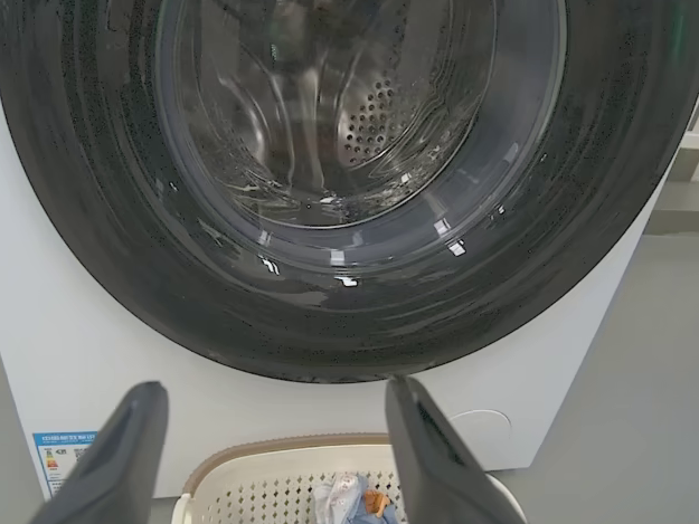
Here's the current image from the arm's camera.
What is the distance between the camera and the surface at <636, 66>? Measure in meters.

0.400 m

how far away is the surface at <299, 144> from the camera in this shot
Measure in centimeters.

45.2 cm

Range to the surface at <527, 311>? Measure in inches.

18.9 in

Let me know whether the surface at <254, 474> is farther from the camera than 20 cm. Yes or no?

yes

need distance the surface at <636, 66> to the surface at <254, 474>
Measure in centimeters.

45.3 cm

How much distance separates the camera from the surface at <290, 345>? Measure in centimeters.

45.2 cm

